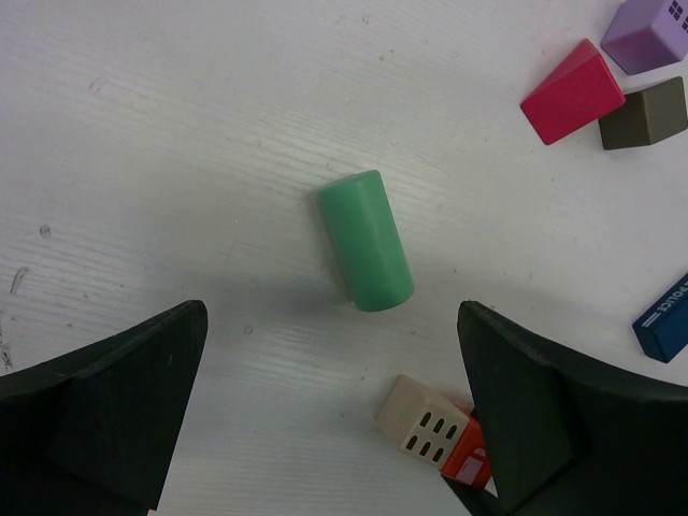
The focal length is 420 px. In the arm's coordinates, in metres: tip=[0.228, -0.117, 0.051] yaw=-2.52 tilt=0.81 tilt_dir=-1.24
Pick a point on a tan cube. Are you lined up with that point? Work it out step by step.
Tan cube: pixel (419, 419)
Where the gripper would land, going straight down: (299, 304)
Error right in the image ≈ 0.053 m
Error up in the image ≈ -0.054 m
Image right, in the arm's axes = (cos(yaw), sin(yaw)) = (cos(-2.52), sin(-2.52)) = (-0.813, -0.582)
Image up, in the arm's axes = (-sin(yaw), cos(yaw)) = (0.582, -0.813)
Move = error right × image right + error up × image up = 0.053 × (-0.813, -0.582) + (-0.054) × (0.582, -0.813) = (-0.075, 0.013) m
New position = tip + move = (0.228, -0.117) + (-0.075, 0.013) = (0.153, -0.104) m
Distance to move = √((-0.075)² + 0.013²) = 0.076 m
Lined up (within 0.02 m)? 0.076 ≥ 0.02, so no
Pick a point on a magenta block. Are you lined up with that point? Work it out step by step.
Magenta block: pixel (646, 38)
Where the gripper would land, going straight down: (299, 304)
Error right in the image ≈ 0.175 m
Error up in the image ≈ 0.135 m
Image right, in the arm's axes = (cos(yaw), sin(yaw)) = (cos(-2.52), sin(-2.52)) = (-0.813, -0.582)
Image up, in the arm's axes = (-sin(yaw), cos(yaw)) = (0.582, -0.813)
Move = error right × image right + error up × image up = 0.175 × (-0.813, -0.582) + 0.135 × (0.582, -0.813) = (-0.064, -0.212) m
New position = tip + move = (0.228, -0.117) + (-0.064, -0.212) = (0.164, -0.329) m
Distance to move = √((-0.064)² + (-0.212)²) = 0.221 m
Lined up (within 0.02 m)? 0.221 ≥ 0.02, so no
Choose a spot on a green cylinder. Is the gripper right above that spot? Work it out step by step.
Green cylinder: pixel (355, 204)
Where the gripper would land, going straight down: (299, 304)
Error right in the image ≈ 0.018 m
Error up in the image ≈ 0.046 m
Image right, in the arm's axes = (cos(yaw), sin(yaw)) = (cos(-2.52), sin(-2.52)) = (-0.813, -0.582)
Image up, in the arm's axes = (-sin(yaw), cos(yaw)) = (0.582, -0.813)
Move = error right × image right + error up × image up = 0.018 × (-0.813, -0.582) + 0.046 × (0.582, -0.813) = (0.012, -0.048) m
New position = tip + move = (0.228, -0.117) + (0.012, -0.048) = (0.240, -0.165) m
Distance to move = √(0.012² + (-0.048)²) = 0.049 m
Lined up (within 0.02 m)? 0.049 ≥ 0.02, so no
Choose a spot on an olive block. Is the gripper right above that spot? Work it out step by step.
Olive block: pixel (653, 115)
Where the gripper would land, going straight down: (299, 304)
Error right in the image ≈ 0.181 m
Error up in the image ≈ 0.096 m
Image right, in the arm's axes = (cos(yaw), sin(yaw)) = (cos(-2.52), sin(-2.52)) = (-0.813, -0.582)
Image up, in the arm's axes = (-sin(yaw), cos(yaw)) = (0.582, -0.813)
Move = error right × image right + error up × image up = 0.181 × (-0.813, -0.582) + 0.096 × (0.582, -0.813) = (-0.091, -0.183) m
New position = tip + move = (0.228, -0.117) + (-0.091, -0.183) = (0.137, -0.300) m
Distance to move = √((-0.091)² + (-0.183)²) = 0.204 m
Lined up (within 0.02 m)? 0.204 ≥ 0.02, so no
